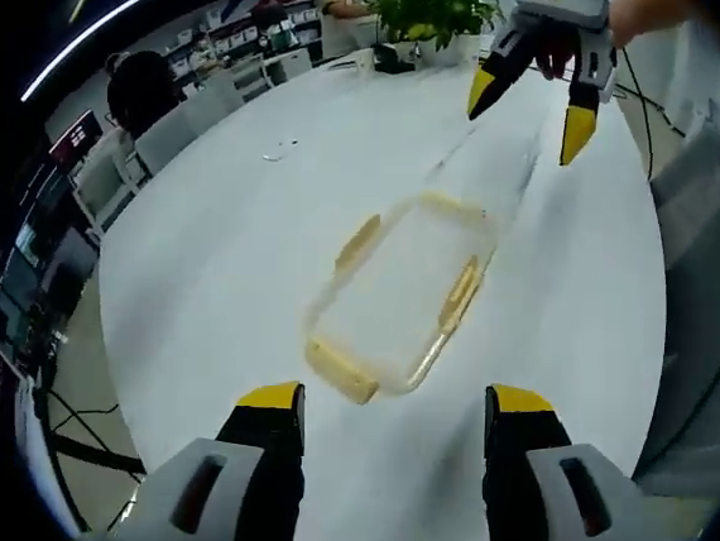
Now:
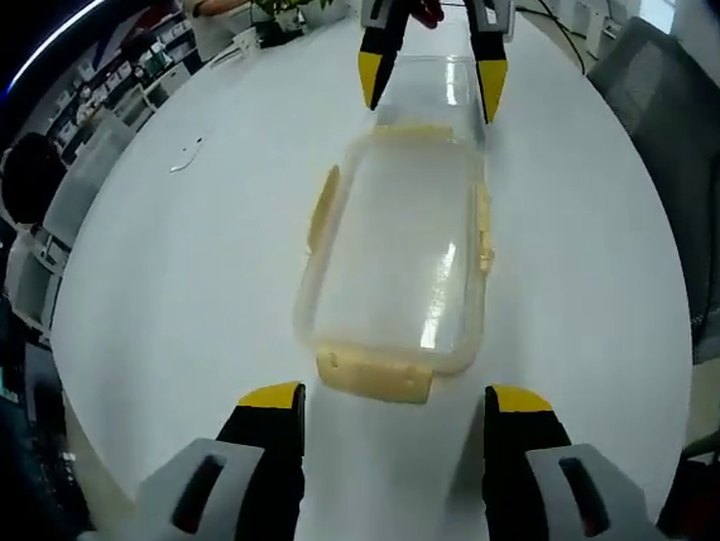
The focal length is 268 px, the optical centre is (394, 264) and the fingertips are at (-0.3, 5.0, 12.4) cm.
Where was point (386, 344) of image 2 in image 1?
[357, 354]
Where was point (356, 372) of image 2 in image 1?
[327, 362]
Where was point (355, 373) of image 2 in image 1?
[326, 362]
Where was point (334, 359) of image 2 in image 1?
[316, 347]
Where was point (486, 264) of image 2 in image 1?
[450, 327]
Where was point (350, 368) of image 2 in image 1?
[324, 356]
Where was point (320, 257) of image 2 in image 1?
[340, 278]
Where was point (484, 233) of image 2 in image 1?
[458, 303]
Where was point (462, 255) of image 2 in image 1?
[437, 315]
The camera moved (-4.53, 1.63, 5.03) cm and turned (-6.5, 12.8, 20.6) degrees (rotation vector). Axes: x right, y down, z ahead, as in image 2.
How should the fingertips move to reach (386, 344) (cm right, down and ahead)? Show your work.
Match in image 1: (357, 354)
Lens distortion: small
With the camera's turn undone = (357, 354) rotated by (6.5, -12.8, -20.6) degrees = (327, 343)
Disparity in x = 327 − 386 = -59 px
Pixels from centre = 327 − 394 = -67 px
Depth = (focal length × move right − pixels from centre × move ahead) ÷ disparity = (268 × (-4.53) − (-67) × 5.03) ÷ (-59) = (-1214.04 − (-337.01)) ÷ (-59) = -877.03 ÷ (-59) = 14.9 cm
Right of the camera ≈ -0.5 cm
Down from the camera ≈ 4.6 cm
Offset = (right, down, depth) − fingertips = (-0.5, 4.6, 14.9) − (-0.3, 5.0, 12.4) = (-0.2, -0.4, 2.5) cm
Between the fingers? no
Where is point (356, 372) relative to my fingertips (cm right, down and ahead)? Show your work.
Match in image 1: (327, 362)
Lens distortion: small
With the camera's turn undone = (327, 362) rotated by (6.5, -12.8, -20.6) degrees = (300, 363)
Disparity in x = 300 − 356 = -56 px
Pixels from centre = 300 − 394 = -94 px
Depth = (focal length × move right − pixels from centre × move ahead) ÷ disparity = (268 × (-4.53) − (-94) × 5.03) ÷ (-56) = (-1214.04 − (-472.82)) ÷ (-56) = -741.22 ÷ (-56) = 13.2 cm
Right of the camera ≈ -2.0 cm
Down from the camera ≈ 5.7 cm
Offset = (right, down, depth) − fingertips = (-2.0, 5.7, 13.2) − (-0.3, 5.0, 12.4) = (-1.7, 0.7, 0.8) cm
Between the fingers? maybe
